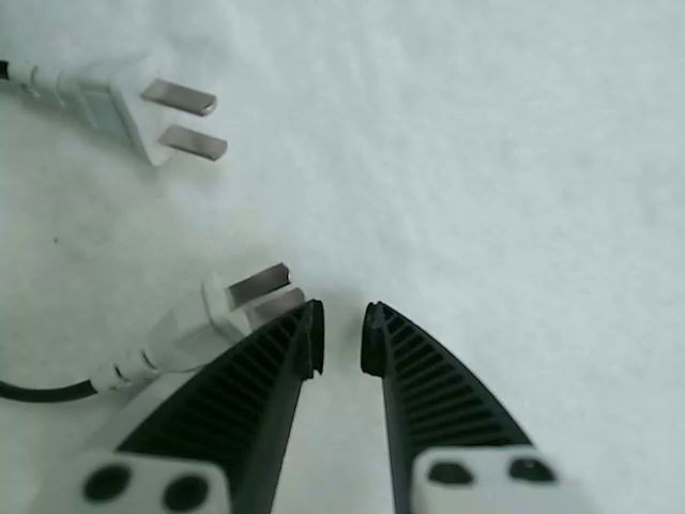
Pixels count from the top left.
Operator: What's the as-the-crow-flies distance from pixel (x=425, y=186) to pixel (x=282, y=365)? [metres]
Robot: The distance is about 0.069 meters.
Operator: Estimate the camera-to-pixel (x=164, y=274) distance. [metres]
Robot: 0.146 meters.
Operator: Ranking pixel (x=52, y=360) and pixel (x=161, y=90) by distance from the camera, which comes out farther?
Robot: Farther: pixel (x=52, y=360)
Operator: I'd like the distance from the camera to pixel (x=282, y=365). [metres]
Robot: Around 0.108 meters.
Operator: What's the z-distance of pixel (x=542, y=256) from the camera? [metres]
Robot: Approximately 0.147 meters.
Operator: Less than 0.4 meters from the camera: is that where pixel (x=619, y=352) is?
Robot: Yes.
